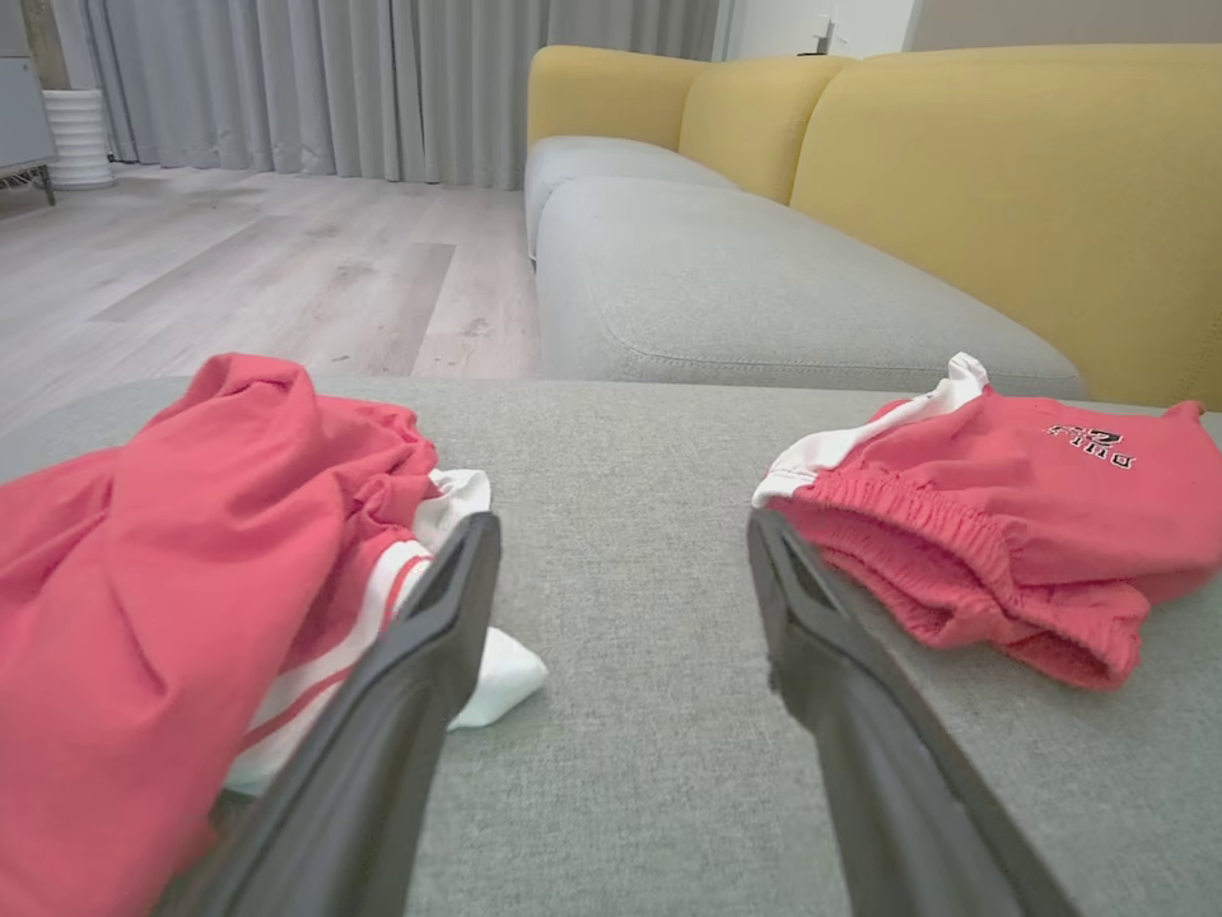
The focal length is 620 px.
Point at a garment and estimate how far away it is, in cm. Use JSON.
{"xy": [1026, 517], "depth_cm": 21.2}
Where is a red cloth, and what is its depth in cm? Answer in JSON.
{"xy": [110, 596], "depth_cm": 15.2}
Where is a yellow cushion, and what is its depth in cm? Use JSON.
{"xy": [750, 103], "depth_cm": 175.6}
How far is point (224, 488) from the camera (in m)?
0.177
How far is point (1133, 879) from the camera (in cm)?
15.7
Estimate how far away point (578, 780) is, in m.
0.165
